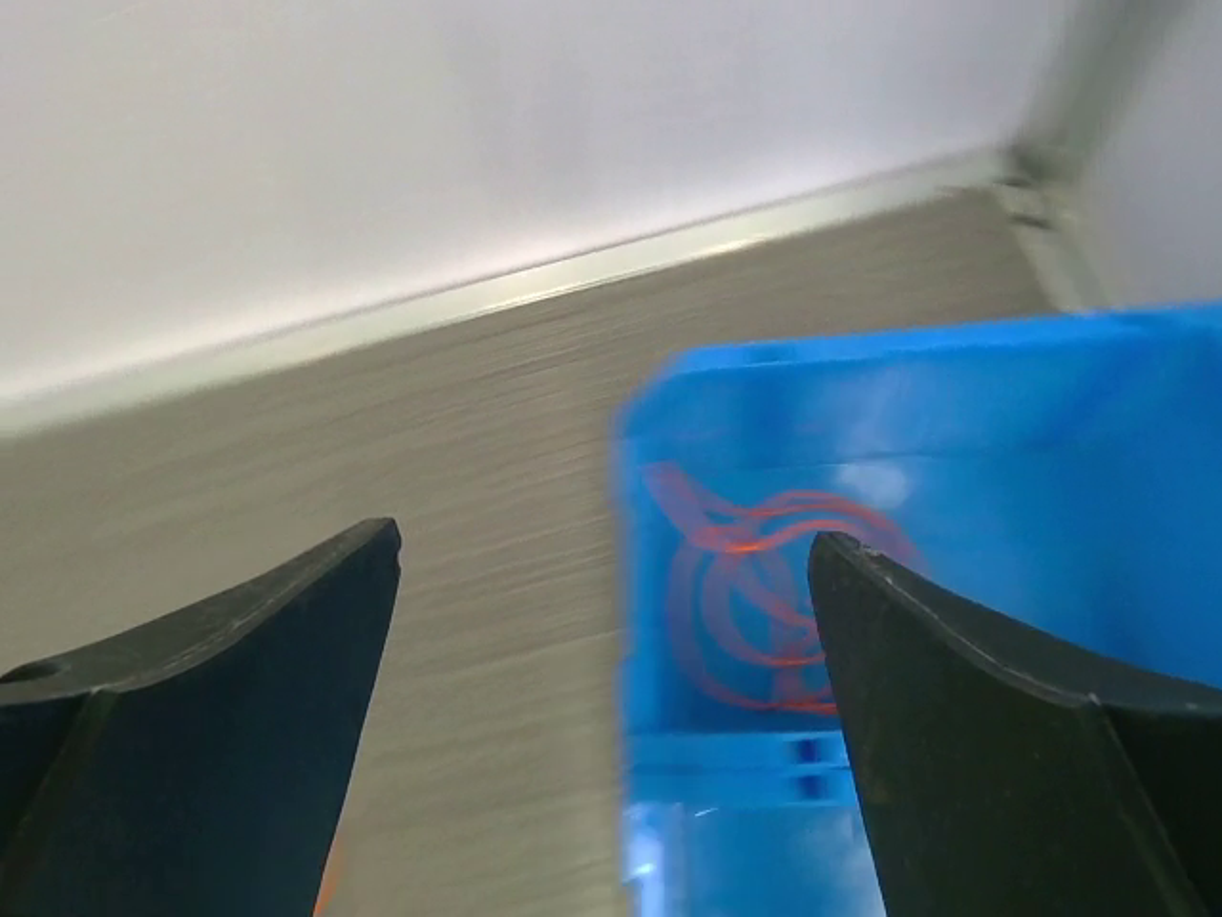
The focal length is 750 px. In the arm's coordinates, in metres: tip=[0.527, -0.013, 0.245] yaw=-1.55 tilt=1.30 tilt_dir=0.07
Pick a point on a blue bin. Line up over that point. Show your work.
Blue bin: at (1012, 449)
Where the gripper would land: (682, 688)
Gap right in the picture: about 0.165 m
Gap up in the picture: about 0.109 m
Picture right, in the arm's axes = (cos(yaw), sin(yaw)) = (cos(-1.55), sin(-1.55)) = (0.021, -1.000)
Picture up, in the arm's axes = (-sin(yaw), cos(yaw)) = (1.000, 0.021)
Move = gap right * picture right + gap up * picture up = 0.165 * (0.021, -1.000) + 0.109 * (1.000, 0.021) = (0.112, -0.163) m
Goal = tip + move = (0.527, -0.013) + (0.112, -0.163) = (0.639, -0.176) m
Distance to move = sqrt(0.112^2 + (-0.163)^2) = 0.198 m
Lined up before moving (within 0.02 m)? 0.198 >= 0.02, so no
